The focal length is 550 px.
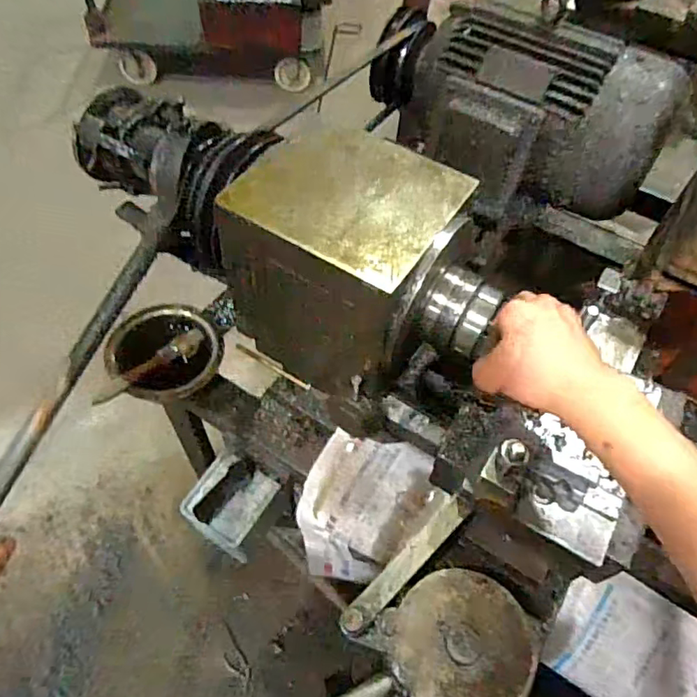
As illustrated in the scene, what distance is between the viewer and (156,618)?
130.3cm

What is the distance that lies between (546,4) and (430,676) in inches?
27.58

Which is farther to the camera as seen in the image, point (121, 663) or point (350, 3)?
point (350, 3)

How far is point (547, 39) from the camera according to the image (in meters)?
0.654

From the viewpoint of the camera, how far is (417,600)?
407 millimetres

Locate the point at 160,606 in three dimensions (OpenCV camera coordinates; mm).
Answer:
(-448, 614, 1312)

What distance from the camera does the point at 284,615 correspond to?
1217mm

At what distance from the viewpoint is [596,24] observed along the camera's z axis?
1172mm

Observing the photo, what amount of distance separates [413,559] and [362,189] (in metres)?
0.303

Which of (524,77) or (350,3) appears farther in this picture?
(350,3)

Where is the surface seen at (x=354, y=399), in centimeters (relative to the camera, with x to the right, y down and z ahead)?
(0.6, 5.0, 54.1)

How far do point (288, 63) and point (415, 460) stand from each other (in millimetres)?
2141

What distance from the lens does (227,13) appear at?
2140 millimetres

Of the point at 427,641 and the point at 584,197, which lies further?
the point at 584,197

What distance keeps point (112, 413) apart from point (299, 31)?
5.555 feet

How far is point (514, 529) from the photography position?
44.8cm

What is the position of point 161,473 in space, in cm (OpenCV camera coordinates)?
(-47.6, 31.8, 140.5)

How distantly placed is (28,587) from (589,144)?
4.487 feet

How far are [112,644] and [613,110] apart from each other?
1.404 metres

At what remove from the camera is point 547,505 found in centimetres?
42.2

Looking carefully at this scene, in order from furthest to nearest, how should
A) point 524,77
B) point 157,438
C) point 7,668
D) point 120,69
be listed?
point 120,69 > point 157,438 > point 7,668 > point 524,77

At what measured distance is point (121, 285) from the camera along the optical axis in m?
0.502

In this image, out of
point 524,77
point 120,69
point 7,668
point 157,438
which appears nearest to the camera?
point 524,77
